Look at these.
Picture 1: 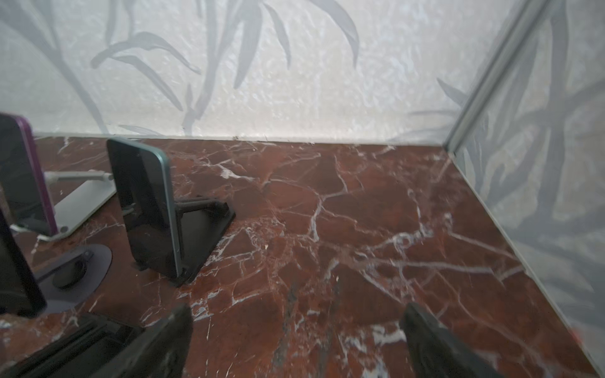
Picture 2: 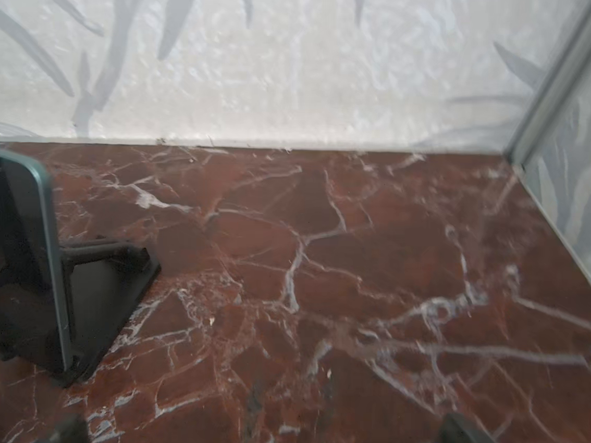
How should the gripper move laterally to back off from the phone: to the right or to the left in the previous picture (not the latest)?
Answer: right
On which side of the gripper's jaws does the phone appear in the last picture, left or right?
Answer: left
